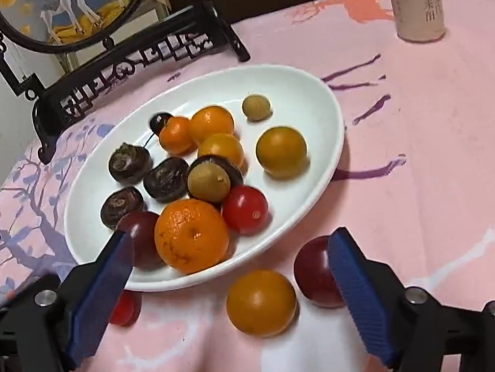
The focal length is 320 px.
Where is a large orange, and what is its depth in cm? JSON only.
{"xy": [191, 236], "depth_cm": 17.0}
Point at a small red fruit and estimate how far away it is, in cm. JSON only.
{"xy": [126, 308], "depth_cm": 18.1}
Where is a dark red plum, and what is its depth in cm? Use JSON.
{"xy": [316, 272], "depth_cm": 13.9}
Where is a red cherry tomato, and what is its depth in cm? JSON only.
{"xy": [245, 209], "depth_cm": 18.6}
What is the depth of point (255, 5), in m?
1.074
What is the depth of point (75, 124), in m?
0.524
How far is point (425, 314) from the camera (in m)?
0.062
